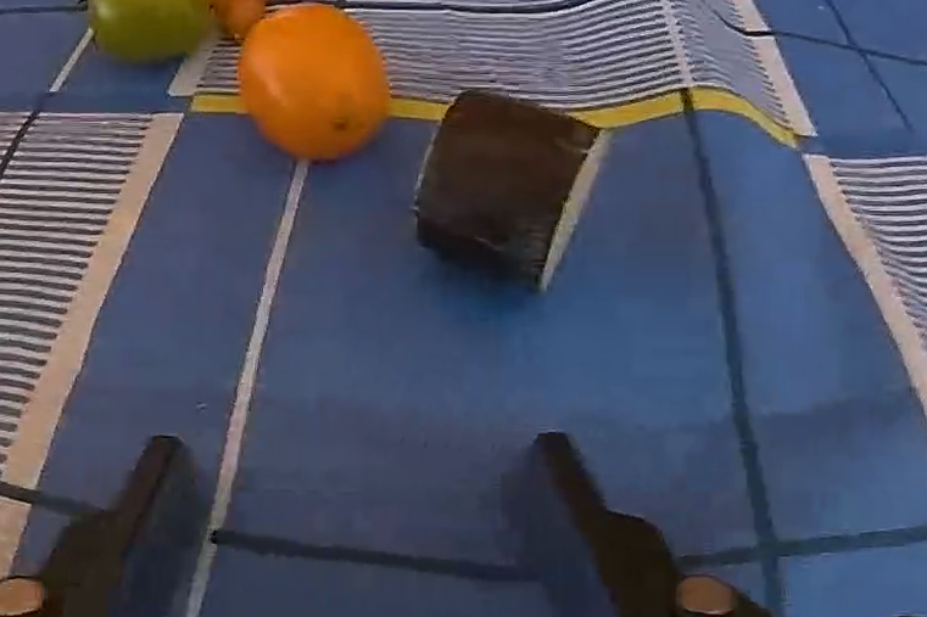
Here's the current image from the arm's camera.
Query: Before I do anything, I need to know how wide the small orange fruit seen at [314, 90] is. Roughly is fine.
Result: 3 centimeters or so.
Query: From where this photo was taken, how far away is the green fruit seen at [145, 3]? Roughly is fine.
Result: I'd estimate 19 centimeters.
